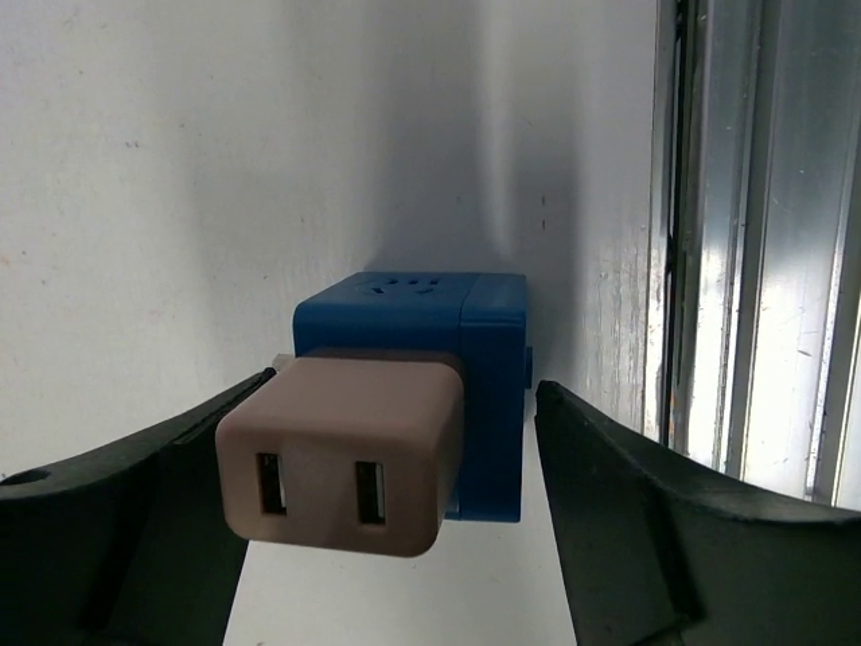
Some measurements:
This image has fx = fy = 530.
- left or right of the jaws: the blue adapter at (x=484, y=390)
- Confirmed: right.
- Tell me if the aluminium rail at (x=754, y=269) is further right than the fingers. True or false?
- true
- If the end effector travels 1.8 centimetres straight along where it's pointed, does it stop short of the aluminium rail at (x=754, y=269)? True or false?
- true
